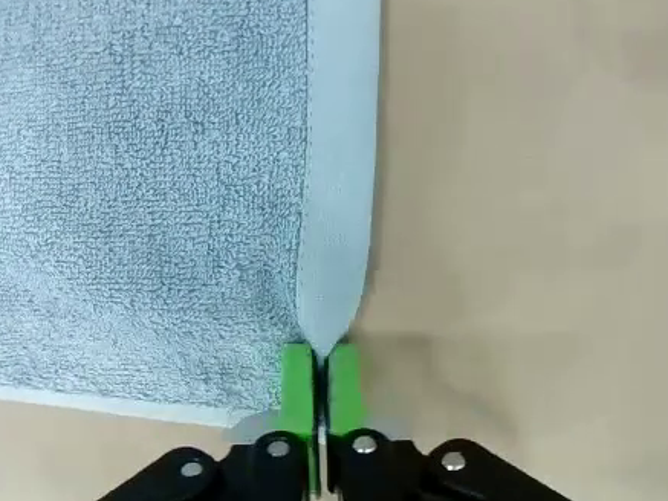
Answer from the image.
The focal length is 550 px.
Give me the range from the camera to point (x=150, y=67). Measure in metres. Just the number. 0.136
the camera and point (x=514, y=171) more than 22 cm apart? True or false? false
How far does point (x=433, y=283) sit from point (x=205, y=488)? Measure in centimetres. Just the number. 8.3
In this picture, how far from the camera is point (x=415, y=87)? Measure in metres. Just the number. 0.137
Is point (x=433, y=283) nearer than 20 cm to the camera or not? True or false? true
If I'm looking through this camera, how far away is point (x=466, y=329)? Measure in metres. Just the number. 0.155
